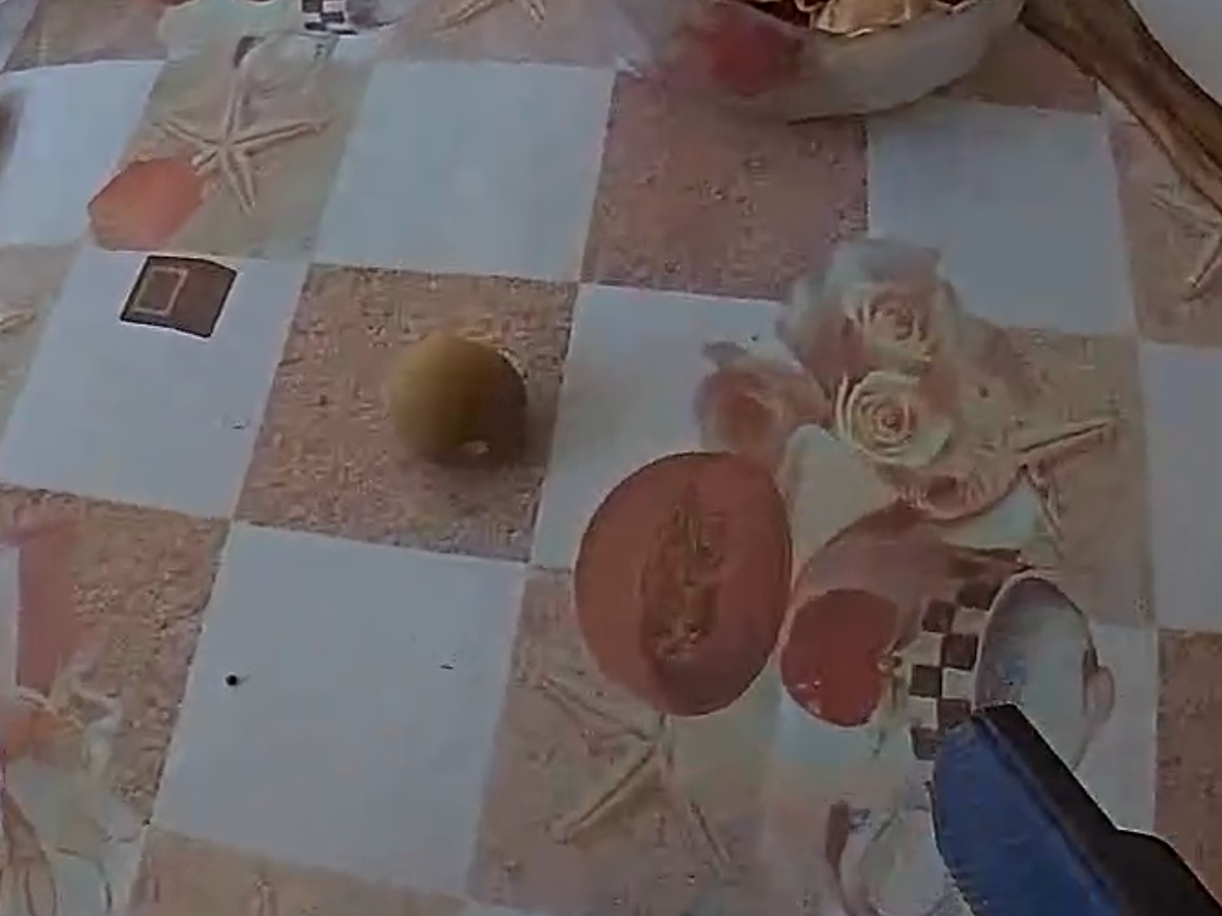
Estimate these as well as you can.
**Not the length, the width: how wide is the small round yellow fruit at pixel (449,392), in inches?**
1.1 in

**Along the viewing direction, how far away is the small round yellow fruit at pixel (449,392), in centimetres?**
The small round yellow fruit at pixel (449,392) sits about 21.3 cm away.

